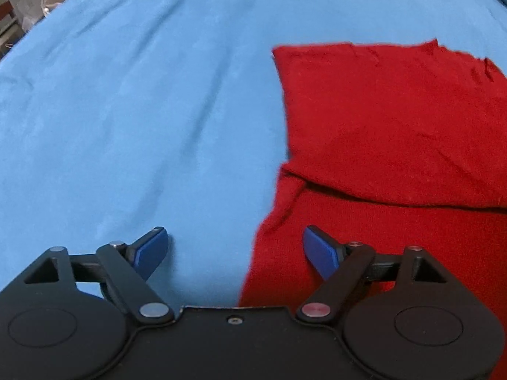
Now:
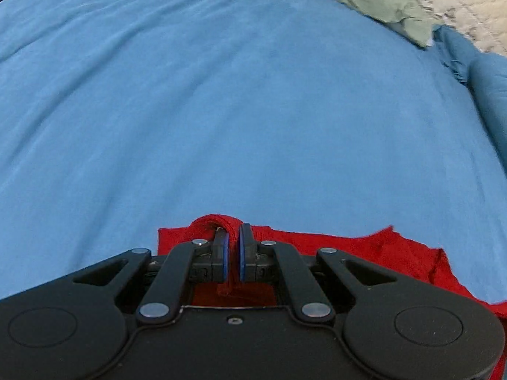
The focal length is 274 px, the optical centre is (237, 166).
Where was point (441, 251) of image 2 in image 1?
[485, 58]
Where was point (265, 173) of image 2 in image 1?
[331, 21]
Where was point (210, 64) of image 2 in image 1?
out of view
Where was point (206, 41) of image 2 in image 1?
out of view
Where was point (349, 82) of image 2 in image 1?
out of view
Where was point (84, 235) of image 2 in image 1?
[219, 67]
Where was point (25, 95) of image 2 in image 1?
[130, 27]
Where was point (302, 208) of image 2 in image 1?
[365, 34]
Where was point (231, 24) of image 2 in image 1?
out of view
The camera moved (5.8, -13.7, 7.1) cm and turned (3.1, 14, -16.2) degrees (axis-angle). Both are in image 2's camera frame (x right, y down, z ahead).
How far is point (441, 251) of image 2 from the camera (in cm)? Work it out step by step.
Match in image 1: (485, 58)
Lens distortion: too large to triangulate
Estimated depth ≈ 23.6 cm
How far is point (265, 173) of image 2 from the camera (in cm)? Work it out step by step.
Match in image 1: (331, 21)
Lens distortion: too large to triangulate
Estimated depth ≈ 24.4 cm
